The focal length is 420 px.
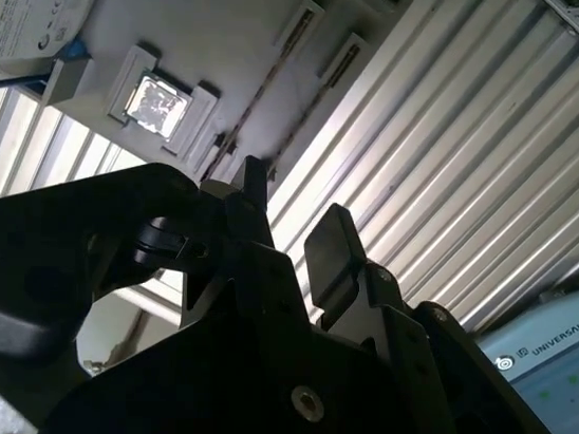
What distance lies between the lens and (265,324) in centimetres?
7.4

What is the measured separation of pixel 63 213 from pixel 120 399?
0.04 meters

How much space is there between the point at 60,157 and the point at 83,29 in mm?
100

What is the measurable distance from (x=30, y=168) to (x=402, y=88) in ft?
0.95

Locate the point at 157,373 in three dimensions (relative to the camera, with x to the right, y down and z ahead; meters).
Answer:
(-0.021, 0.025, 0.065)

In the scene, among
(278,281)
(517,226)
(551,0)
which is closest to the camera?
(278,281)

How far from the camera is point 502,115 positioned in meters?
0.31

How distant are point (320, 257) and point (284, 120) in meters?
0.18

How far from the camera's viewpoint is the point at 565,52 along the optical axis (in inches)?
11.47

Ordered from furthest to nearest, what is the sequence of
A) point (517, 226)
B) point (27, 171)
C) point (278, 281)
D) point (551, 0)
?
point (517, 226) → point (27, 171) → point (551, 0) → point (278, 281)

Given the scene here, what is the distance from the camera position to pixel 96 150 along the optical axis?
0.31 m

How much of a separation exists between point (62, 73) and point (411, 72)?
0.757ft

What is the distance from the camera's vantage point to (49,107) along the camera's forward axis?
299mm

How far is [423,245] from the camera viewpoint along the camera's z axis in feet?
1.16

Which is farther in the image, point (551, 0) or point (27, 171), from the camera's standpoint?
point (27, 171)

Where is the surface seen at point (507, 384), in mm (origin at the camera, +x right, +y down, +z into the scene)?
(51, 39, 98)

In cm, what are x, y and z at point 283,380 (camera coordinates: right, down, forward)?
(-0.1, 2.5, 6.5)

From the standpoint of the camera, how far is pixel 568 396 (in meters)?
0.39

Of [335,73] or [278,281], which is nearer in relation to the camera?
[278,281]

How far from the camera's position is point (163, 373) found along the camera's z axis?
0.215 ft

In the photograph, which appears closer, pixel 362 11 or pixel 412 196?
pixel 362 11

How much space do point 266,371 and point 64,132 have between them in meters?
0.31

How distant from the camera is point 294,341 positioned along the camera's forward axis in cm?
7.4
